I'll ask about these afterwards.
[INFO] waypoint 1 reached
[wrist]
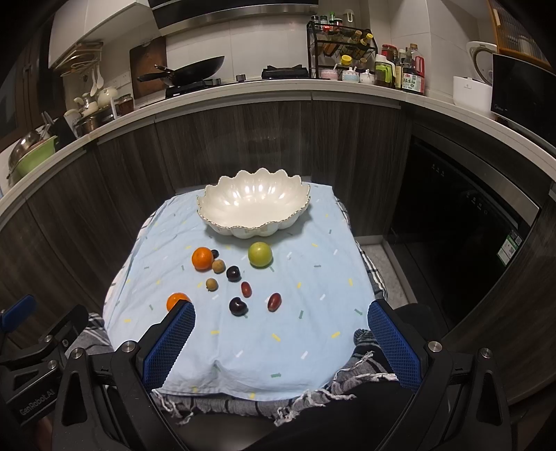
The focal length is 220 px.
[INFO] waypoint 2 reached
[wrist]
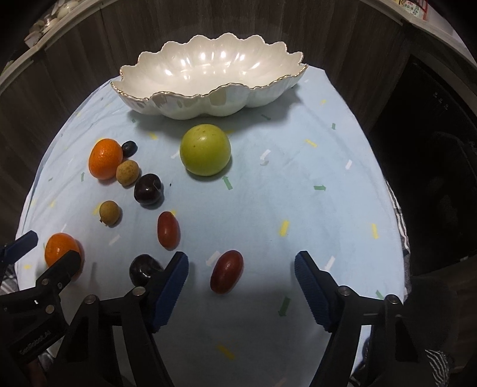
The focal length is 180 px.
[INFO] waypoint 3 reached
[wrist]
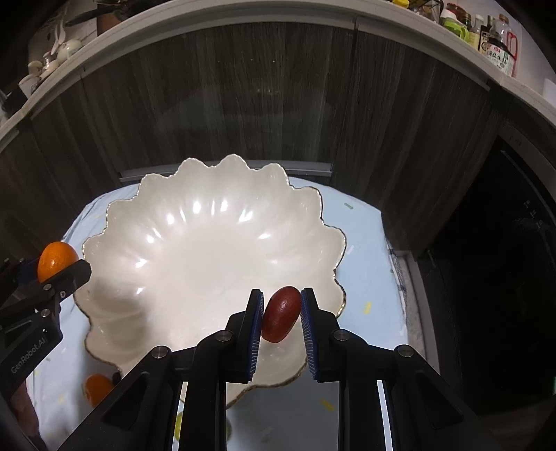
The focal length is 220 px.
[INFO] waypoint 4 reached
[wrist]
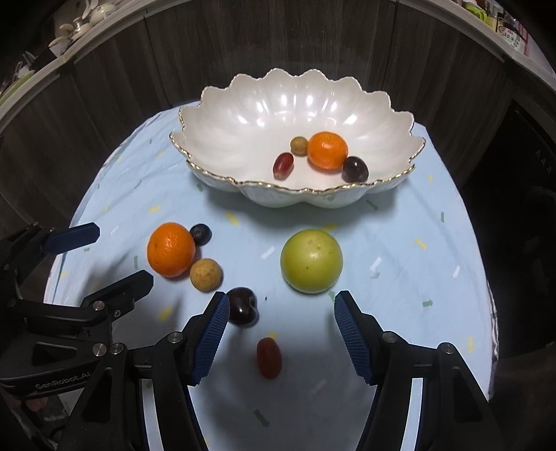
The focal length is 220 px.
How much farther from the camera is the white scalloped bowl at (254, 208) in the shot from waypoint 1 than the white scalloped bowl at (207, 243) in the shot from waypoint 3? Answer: 320mm
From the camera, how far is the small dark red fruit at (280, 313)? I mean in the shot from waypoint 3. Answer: about 106mm
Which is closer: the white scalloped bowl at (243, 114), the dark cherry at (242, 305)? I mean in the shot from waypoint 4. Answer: the dark cherry
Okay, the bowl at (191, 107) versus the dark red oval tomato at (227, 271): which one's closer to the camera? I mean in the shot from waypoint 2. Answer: the dark red oval tomato
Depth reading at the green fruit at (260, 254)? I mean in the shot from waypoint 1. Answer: about 405mm
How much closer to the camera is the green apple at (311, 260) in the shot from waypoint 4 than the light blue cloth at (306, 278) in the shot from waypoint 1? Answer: 252mm
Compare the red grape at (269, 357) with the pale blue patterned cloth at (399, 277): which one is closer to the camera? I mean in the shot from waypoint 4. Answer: the red grape
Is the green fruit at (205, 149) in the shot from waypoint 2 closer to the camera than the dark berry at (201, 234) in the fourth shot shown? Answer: yep
